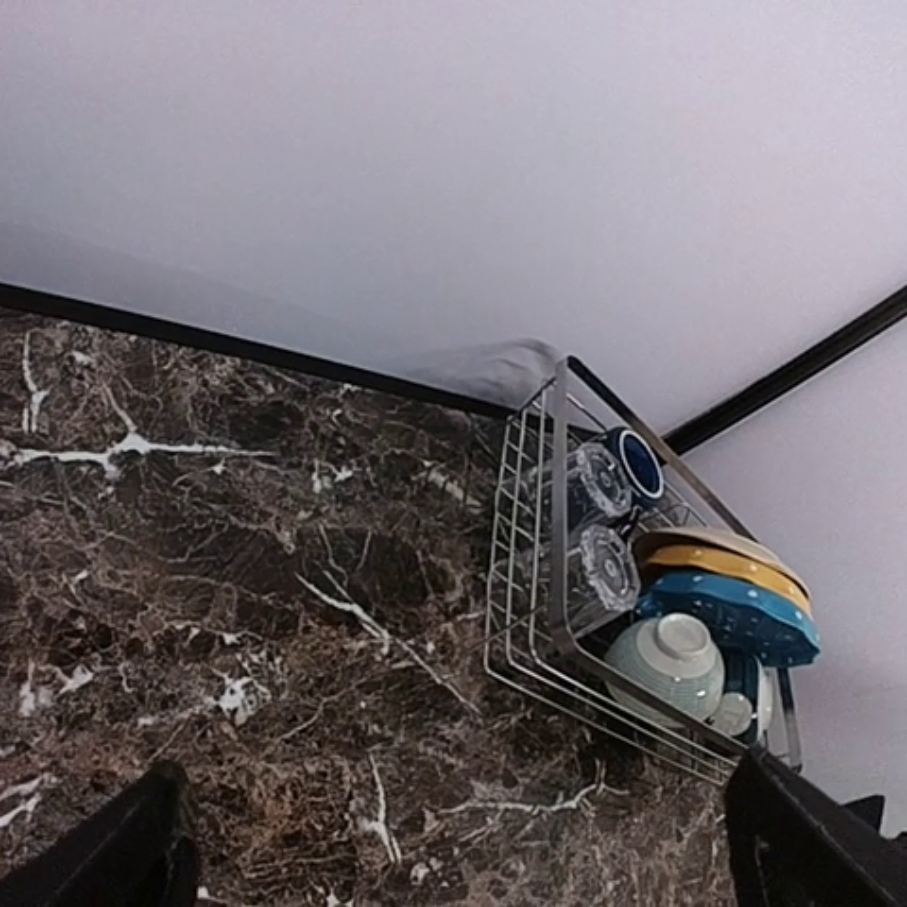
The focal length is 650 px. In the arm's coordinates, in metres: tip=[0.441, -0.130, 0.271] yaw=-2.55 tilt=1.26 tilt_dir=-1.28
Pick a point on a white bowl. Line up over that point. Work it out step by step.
White bowl: pixel (667, 656)
Where the gripper would land: (89, 842)
Error right in the image ≈ 0.378 m
Error up in the image ≈ 0.182 m
Image right, in the arm's axes = (cos(yaw), sin(yaw)) = (cos(-2.55), sin(-2.55)) = (-0.830, -0.558)
Image up, in the arm's axes = (-sin(yaw), cos(yaw)) = (0.558, -0.830)
Move = error right × image right + error up × image up = 0.378 × (-0.830, -0.558) + 0.182 × (0.558, -0.830) = (-0.212, -0.362) m
New position = tip + move = (0.441, -0.130) + (-0.212, -0.362) = (0.229, -0.492) m
Length of the move = √((-0.212)² + (-0.362)²) = 0.420 m
Lined up before moving (within 0.02 m)? 0.420 ≥ 0.02, so no
